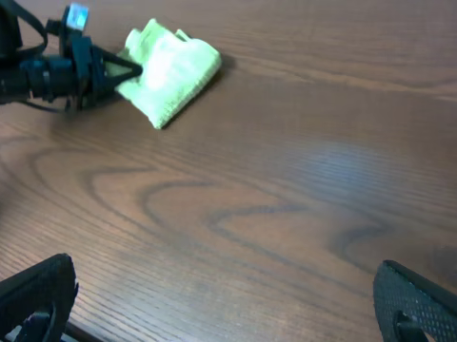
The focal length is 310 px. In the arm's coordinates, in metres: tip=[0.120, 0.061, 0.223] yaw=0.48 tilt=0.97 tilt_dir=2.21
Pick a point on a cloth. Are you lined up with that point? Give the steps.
Cloth: at (179, 60)
Going straight down, the gripper lands at: (279, 325)
Gap right in the image: about -0.109 m
Gap up in the image: about 0.340 m
Image right, in the arm's axes = (cos(yaw), sin(yaw)) = (cos(0.48), sin(0.48)) = (0.887, 0.462)
Image up, in the arm's axes = (-sin(yaw), cos(yaw)) = (-0.462, 0.887)
Move = gap right * image right + gap up * image up = -0.109 * (0.887, 0.462) + 0.340 * (-0.462, 0.887) = (-0.254, 0.251) m
Goal = tip + move = (0.120, 0.061) + (-0.254, 0.251) = (-0.134, 0.312) m
Length of the move = sqrt((-0.254)^2 + 0.251^2) = 0.357 m
Lined up (within 0.02 m)? 0.357 >= 0.02, so no
